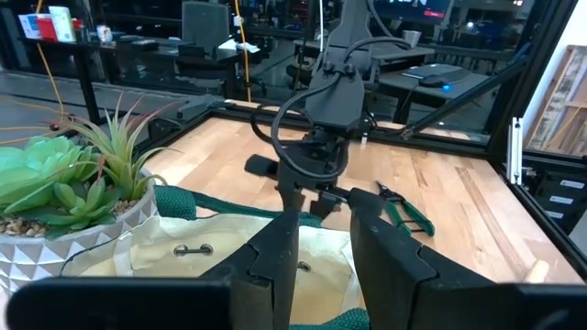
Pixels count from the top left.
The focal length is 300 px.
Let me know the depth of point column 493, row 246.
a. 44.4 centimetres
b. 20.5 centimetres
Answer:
a
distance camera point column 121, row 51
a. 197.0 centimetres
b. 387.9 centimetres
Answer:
a
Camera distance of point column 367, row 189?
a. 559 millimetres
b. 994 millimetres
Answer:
a
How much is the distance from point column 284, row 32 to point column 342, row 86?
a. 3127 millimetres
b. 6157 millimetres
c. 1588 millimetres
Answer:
a
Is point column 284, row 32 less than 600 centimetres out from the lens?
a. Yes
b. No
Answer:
a
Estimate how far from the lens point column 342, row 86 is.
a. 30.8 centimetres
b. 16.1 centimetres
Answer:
a
